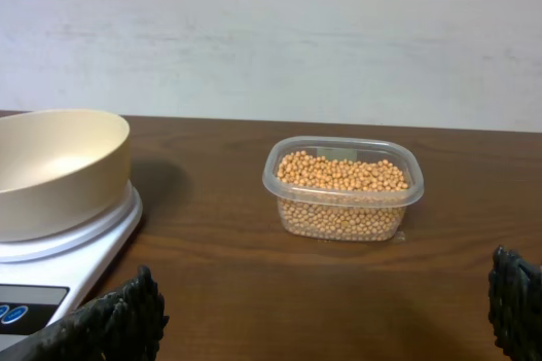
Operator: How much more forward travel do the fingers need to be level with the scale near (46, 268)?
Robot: 5.7 in
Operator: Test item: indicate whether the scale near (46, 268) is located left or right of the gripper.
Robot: left
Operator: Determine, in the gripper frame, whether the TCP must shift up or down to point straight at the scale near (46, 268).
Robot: down
